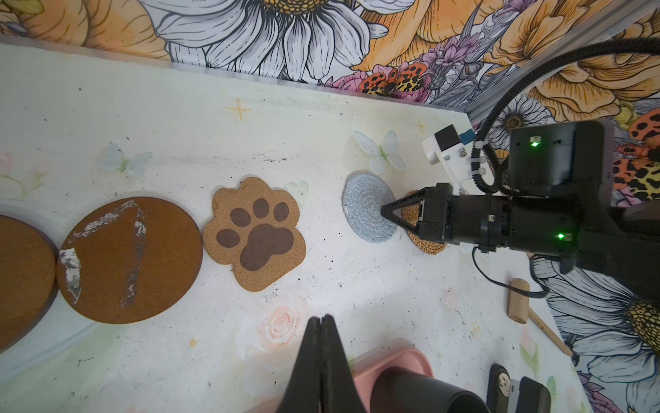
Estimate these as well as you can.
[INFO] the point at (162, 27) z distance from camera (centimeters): 28.6
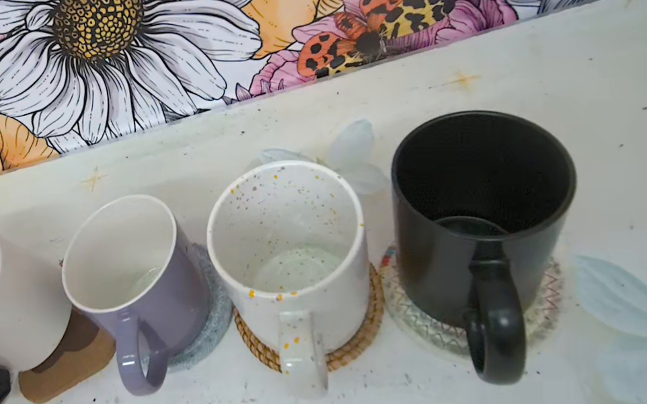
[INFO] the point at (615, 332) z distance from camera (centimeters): 32.1
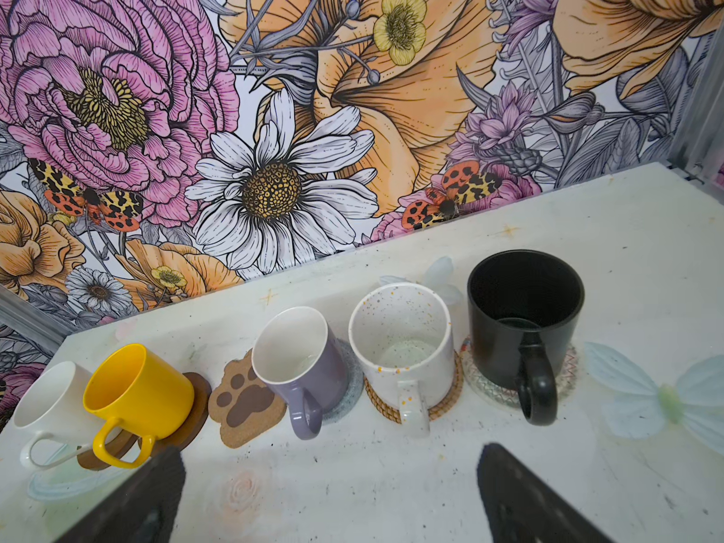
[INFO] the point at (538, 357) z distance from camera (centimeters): 23.7
